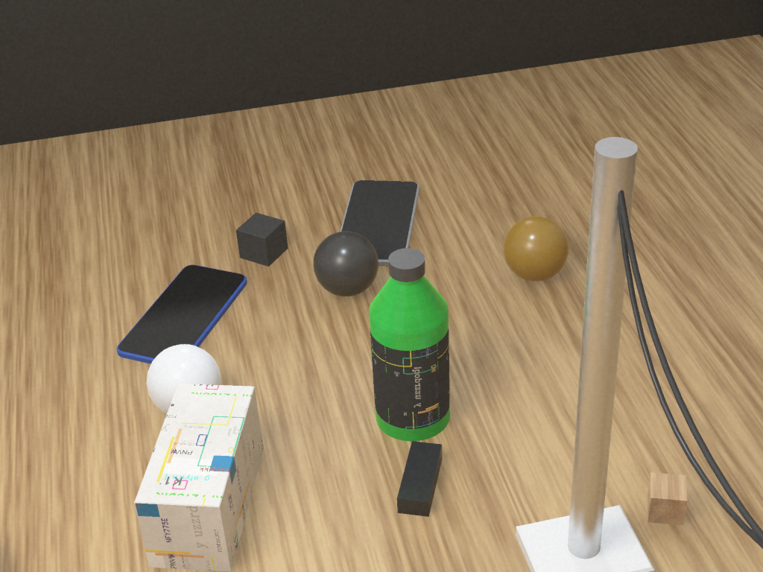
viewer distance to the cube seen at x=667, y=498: 966mm.
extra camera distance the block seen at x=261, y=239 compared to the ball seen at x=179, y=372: 208mm.
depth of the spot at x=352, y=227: 1334mm.
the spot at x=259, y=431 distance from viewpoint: 1052mm.
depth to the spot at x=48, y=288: 1281mm.
